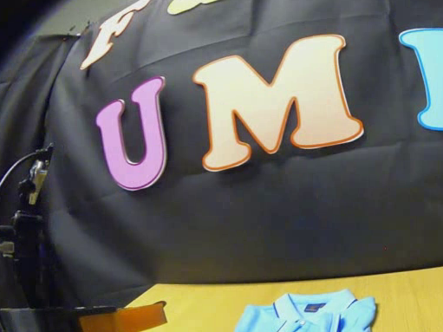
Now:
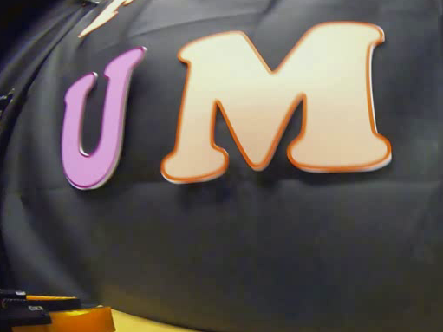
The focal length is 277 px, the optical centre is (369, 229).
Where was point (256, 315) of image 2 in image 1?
[286, 258]
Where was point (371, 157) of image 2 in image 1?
[350, 133]
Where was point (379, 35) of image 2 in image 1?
[341, 42]
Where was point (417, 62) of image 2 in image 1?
[374, 58]
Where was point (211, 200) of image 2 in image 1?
[243, 179]
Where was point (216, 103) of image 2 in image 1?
[233, 112]
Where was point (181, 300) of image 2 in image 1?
[228, 258]
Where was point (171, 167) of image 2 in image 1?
[210, 161]
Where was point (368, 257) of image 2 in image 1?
[359, 203]
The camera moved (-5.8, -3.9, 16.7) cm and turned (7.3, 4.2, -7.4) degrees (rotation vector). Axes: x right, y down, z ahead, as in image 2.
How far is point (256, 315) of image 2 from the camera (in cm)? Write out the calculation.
Match in image 1: (286, 258)
Lens distortion: too large to triangulate
Depth ≈ 41.4 cm
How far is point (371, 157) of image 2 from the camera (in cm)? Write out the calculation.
Match in image 1: (350, 133)
Lens distortion: too large to triangulate
Depth ≈ 37.4 cm
